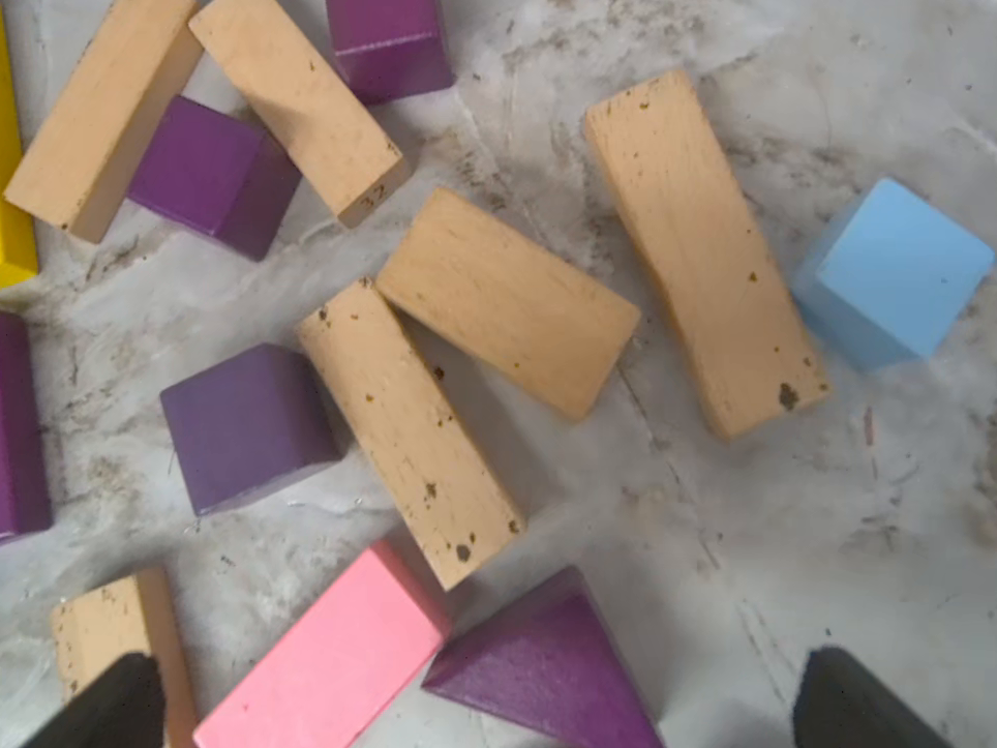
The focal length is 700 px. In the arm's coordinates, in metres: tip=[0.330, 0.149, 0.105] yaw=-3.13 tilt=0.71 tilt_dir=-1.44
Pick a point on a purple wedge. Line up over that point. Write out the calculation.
Purple wedge: at (554, 685)
Spot straight below the gripper: (519, 596)
Gap right in the image ≈ 0.008 m
Gap up in the image ≈ -0.015 m
Image right, in the arm's axes = (cos(yaw), sin(yaw)) = (cos(-3.13), sin(-3.13)) = (-1.000, -0.012)
Image up, in the arm's axes = (-sin(yaw), cos(yaw)) = (0.012, -1.000)
Move = gap right × image right + gap up × image up = 0.008 × (-1.000, -0.012) + (-0.015) × (0.012, -1.000) = (-0.008, 0.015) m
New position = tip + move = (0.330, 0.149) + (-0.008, 0.015) = (0.322, 0.164) m
Length of the move = √((-0.008)² + 0.015²) = 0.017 m
Lined up before moving (within 0.02 m)? 0.017 < 0.02, so yes
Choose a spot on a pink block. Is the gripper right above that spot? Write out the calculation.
Pink block: at (322, 685)
Spot straight below the gripper: (519, 596)
Gap right in the image ≈ -0.048 m
Gap up in the image ≈ -0.020 m
Image right, in the arm's axes = (cos(yaw), sin(yaw)) = (cos(-3.13), sin(-3.13)) = (-1.000, -0.012)
Image up, in the arm's axes = (-sin(yaw), cos(yaw)) = (0.012, -1.000)
Move = gap right × image right + gap up × image up = -0.048 × (-1.000, -0.012) + (-0.020) × (0.012, -1.000) = (0.048, 0.021) m
New position = tip + move = (0.330, 0.149) + (0.048, 0.021) = (0.378, 0.170) m
Length of the move = √(0.048² + 0.021²) = 0.052 m
Lined up (within 0.02 m)? 0.052 ≥ 0.02, so no
